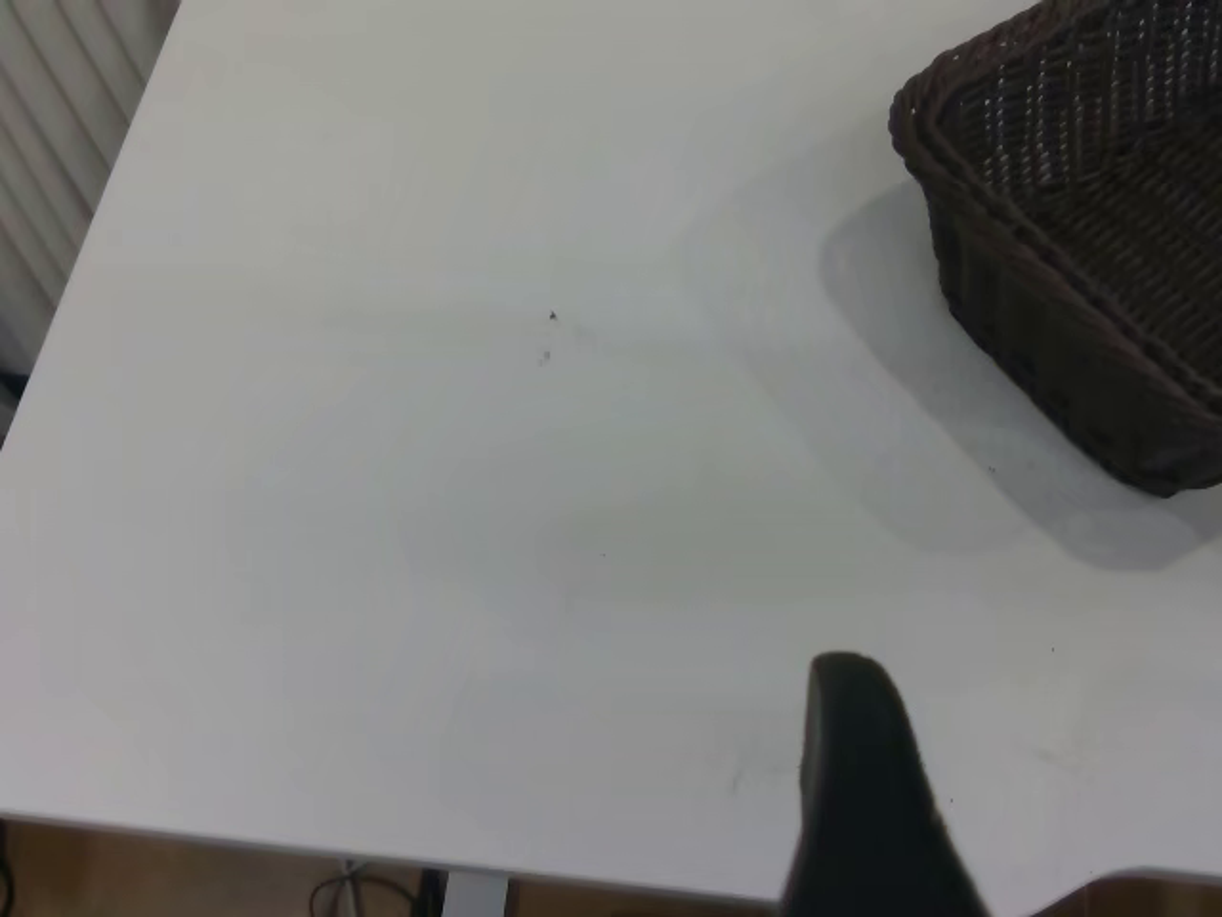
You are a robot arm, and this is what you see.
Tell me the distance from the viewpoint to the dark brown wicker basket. 522 mm
